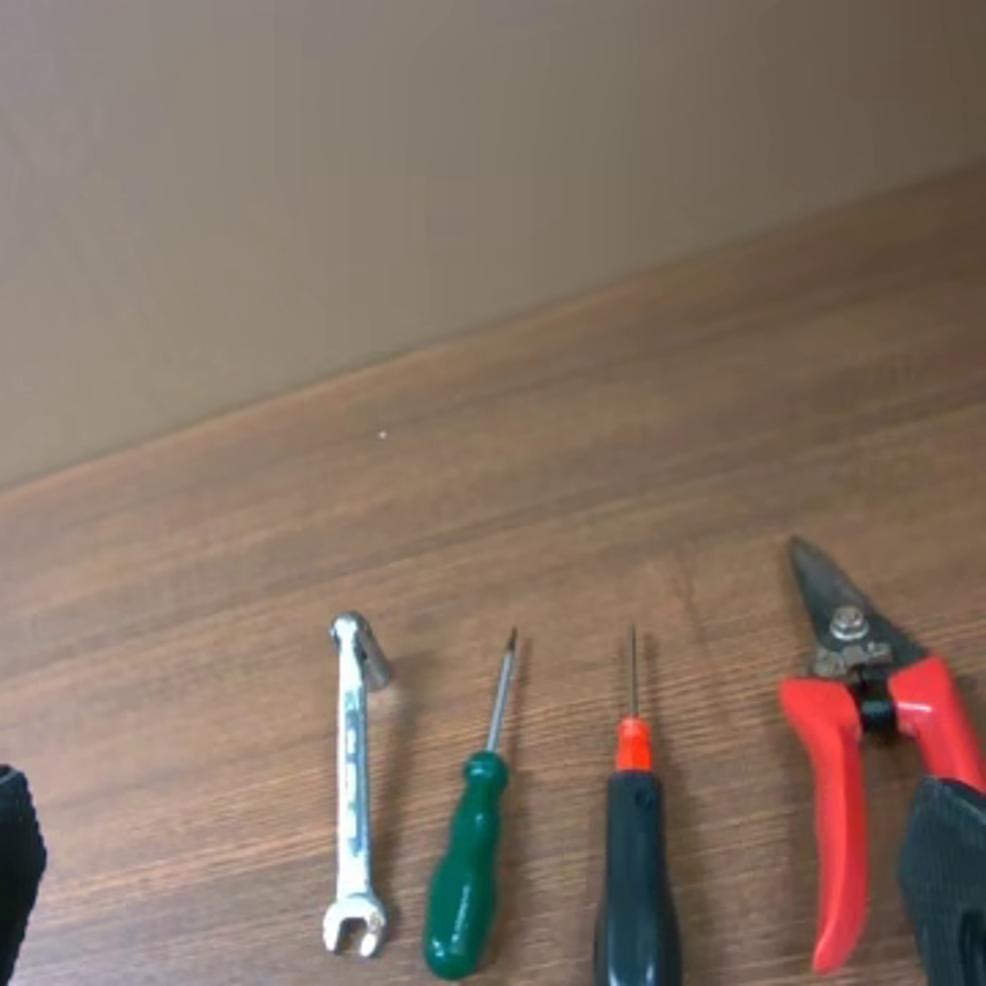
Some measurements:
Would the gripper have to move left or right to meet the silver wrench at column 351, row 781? left
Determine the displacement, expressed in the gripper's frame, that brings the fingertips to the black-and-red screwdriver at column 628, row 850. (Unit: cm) right: 4.5, then down: 12.8, then forward: 11.7
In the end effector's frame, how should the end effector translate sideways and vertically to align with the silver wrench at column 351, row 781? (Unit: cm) left: 4.2, then down: 15.1
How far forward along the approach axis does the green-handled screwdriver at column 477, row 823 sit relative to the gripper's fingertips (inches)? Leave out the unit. 5.5
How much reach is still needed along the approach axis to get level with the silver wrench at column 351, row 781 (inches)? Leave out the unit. 6.6
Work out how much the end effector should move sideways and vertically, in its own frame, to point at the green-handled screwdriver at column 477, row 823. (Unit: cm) right: 0.2, then down: 14.1
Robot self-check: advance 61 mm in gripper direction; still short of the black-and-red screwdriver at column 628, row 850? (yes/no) Yes
